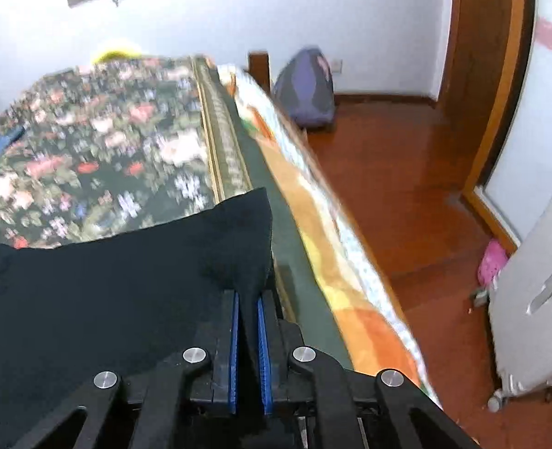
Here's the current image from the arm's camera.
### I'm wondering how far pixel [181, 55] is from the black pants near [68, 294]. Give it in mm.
About 1473 millimetres.

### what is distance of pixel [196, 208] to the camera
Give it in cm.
About 25.0 centimetres.

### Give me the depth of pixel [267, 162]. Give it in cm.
About 31.6 centimetres.

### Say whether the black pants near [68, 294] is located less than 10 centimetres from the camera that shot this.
No.

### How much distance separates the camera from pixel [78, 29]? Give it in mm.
About 922 millimetres.

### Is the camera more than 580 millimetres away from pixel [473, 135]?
Yes.

